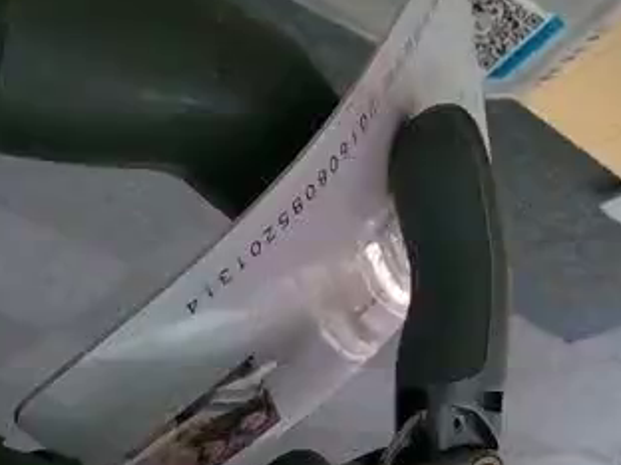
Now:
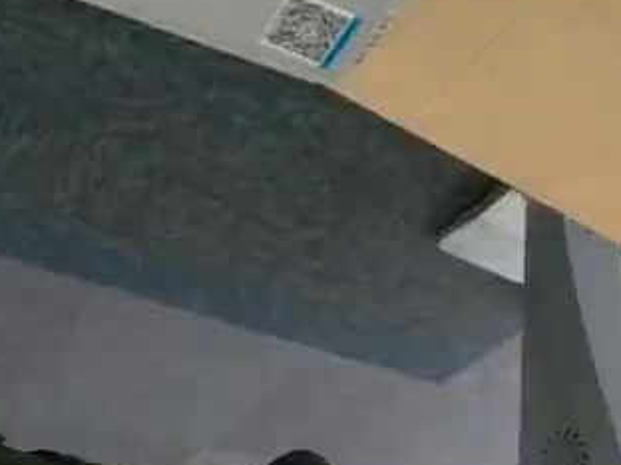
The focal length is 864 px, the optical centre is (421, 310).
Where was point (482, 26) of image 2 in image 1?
out of view
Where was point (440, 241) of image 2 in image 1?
[605, 202]
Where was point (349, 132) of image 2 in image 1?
hidden
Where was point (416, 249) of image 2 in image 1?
[575, 205]
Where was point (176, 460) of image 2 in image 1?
[290, 352]
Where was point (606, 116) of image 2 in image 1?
out of view
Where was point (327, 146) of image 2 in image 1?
hidden
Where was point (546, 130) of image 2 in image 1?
out of view
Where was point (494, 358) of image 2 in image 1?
out of view
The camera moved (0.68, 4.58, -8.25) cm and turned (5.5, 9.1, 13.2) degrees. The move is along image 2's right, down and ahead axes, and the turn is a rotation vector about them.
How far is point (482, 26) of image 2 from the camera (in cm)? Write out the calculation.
Same point in image 1: out of view, so can't triangulate
Depth: about 31.2 cm
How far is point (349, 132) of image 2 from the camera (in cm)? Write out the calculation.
Same point in image 1: hidden, so can't triangulate
Depth: about 138.7 cm
